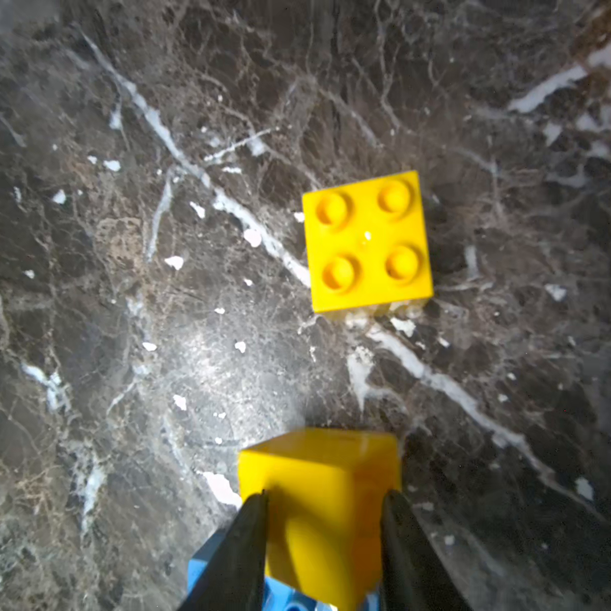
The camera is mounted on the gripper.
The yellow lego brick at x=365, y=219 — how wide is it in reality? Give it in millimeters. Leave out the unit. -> 31
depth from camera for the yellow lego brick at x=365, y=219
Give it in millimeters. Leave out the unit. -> 92
